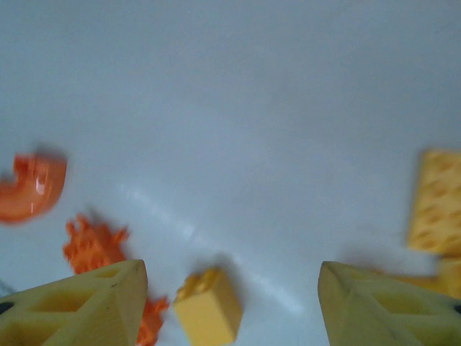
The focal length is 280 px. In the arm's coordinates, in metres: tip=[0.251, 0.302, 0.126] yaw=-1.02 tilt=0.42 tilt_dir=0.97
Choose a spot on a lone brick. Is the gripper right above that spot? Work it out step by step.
Lone brick: at (209, 312)
Going straight down, the gripper lands at: (259, 207)
Offset right in the picture: about -0.029 m
Offset up in the picture: about -0.066 m
Picture right, in the arm's axes = (cos(yaw), sin(yaw)) = (cos(-1.02), sin(-1.02)) = (0.523, -0.852)
Picture up, in the arm's axes = (-sin(yaw), cos(yaw)) = (0.852, 0.523)
Move = offset right * picture right + offset up * picture up = -0.029 * (0.523, -0.852) + (-0.066) * (0.852, 0.523) = (-0.071, -0.010) m
Goal = tip + move = (0.251, 0.302) + (-0.071, -0.010) = (0.180, 0.292) m
Length of the move = sqrt((-0.071)^2 + (-0.010)^2) = 0.072 m
Lined up (within 0.02 m)? 0.072 >= 0.02, so no
